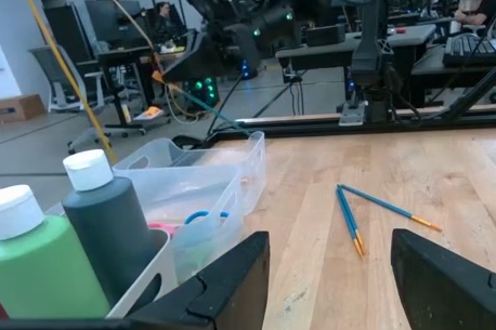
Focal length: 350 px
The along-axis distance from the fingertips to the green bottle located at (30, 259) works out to 7.0 cm.
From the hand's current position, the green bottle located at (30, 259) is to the left.
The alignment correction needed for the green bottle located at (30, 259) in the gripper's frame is 15.8 cm to the left and 5.2 cm down.
